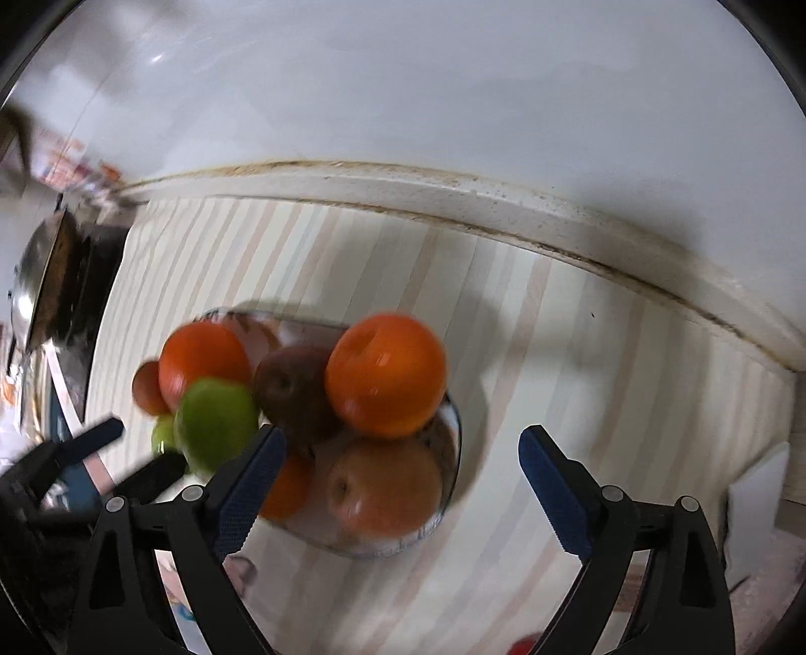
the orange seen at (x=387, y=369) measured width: 6 cm
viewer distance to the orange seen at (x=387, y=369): 14 cm
